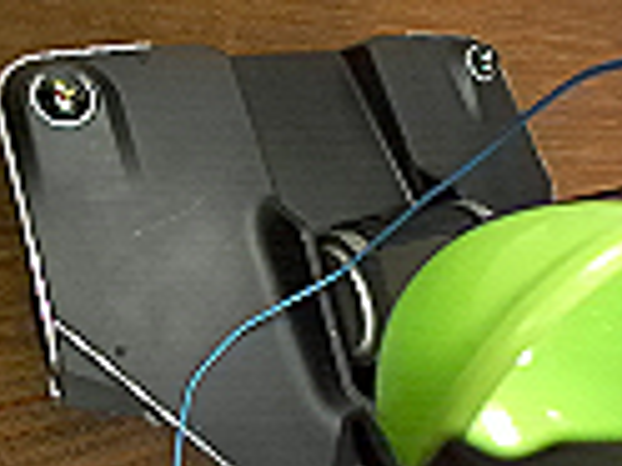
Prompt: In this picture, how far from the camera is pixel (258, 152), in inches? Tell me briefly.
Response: The z-distance from the camera to pixel (258, 152) is 19.1 inches.

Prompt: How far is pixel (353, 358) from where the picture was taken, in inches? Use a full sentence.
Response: The distance from the camera to pixel (353, 358) comes out to 16.0 inches.

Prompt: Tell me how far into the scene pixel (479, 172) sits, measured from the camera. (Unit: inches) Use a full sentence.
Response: In this image, the depth of pixel (479, 172) is roughly 23.9 inches.

